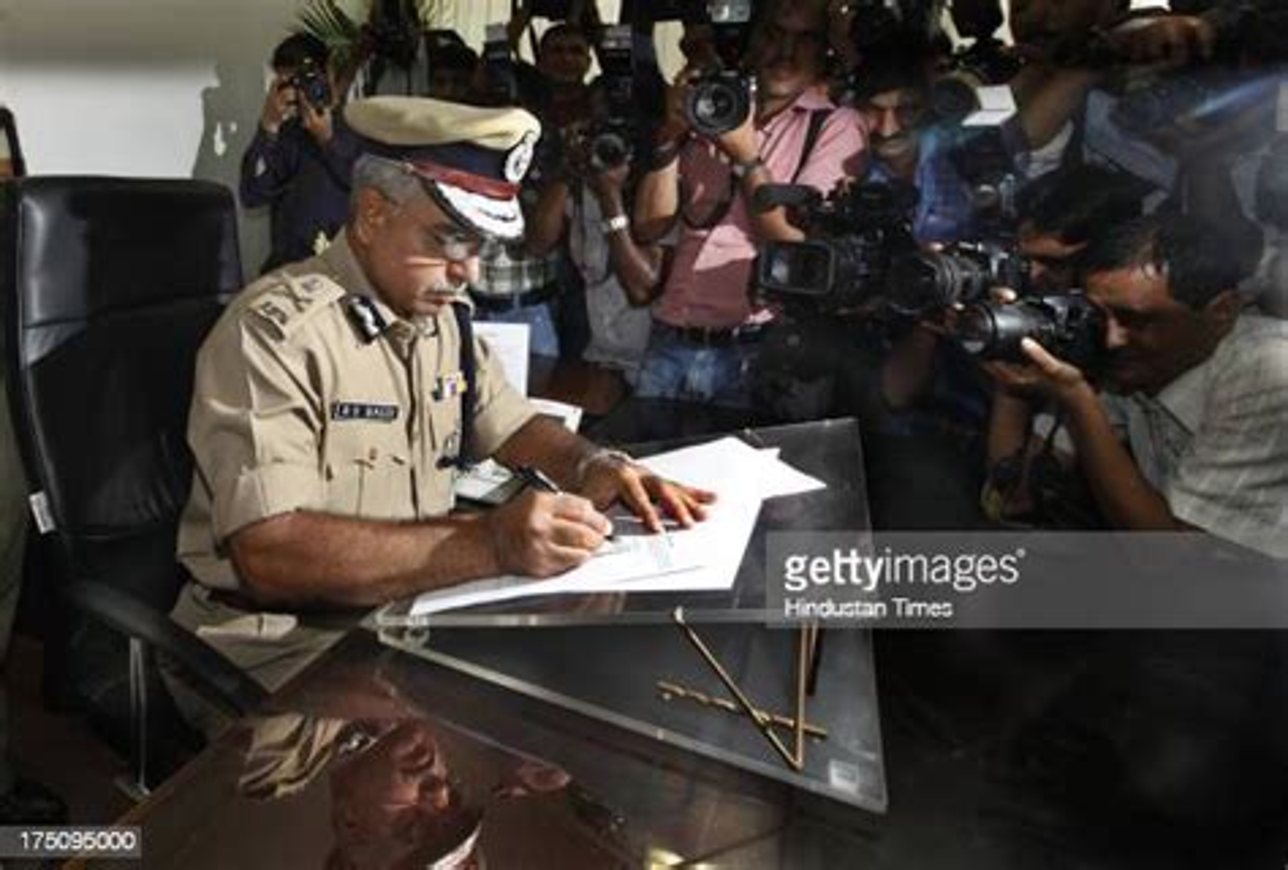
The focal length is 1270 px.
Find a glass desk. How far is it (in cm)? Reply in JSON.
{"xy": [669, 659], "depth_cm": 179.8}
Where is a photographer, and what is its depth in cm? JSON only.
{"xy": [601, 232], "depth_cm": 272.6}
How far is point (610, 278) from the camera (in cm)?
273.7
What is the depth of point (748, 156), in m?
2.527
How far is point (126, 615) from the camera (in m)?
1.840
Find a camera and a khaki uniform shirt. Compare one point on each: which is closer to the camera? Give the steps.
Camera: at (835, 246), depth ≈ 243.0 cm
Khaki uniform shirt: at (327, 411), depth ≈ 197.9 cm
Compare the depths: 197.9 < 243.0
Closer to the camera: khaki uniform shirt
